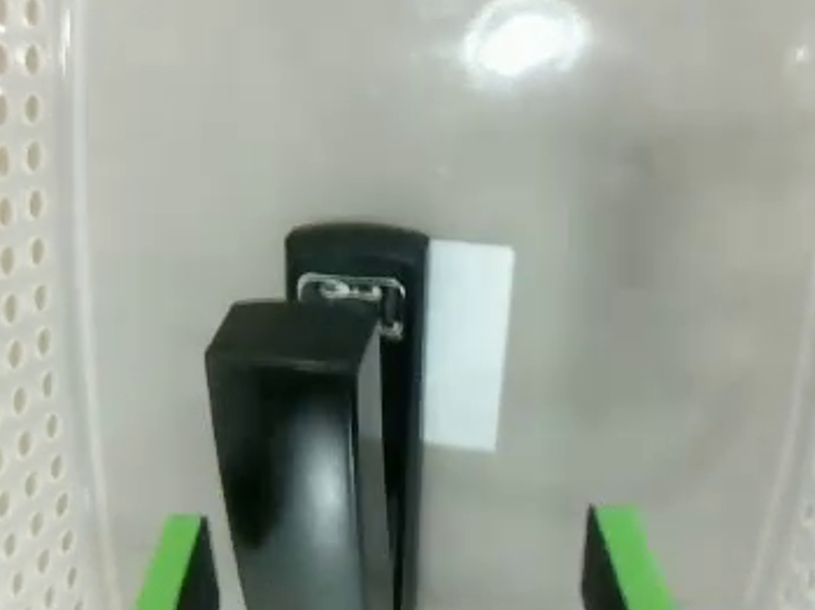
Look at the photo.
Q: From the image, estimate how long the white label at pixel (466, 271) really is. Measure in centimetres. Just the number.
A: 5.0
Q: Give your best guess for how wide the white label at pixel (466, 271) is. Measure in centimetres. Just the number.
A: 1.8
Q: Depth estimate for the white label at pixel (466, 271), please. Measure in centimetres. Just the number.
A: 19.1
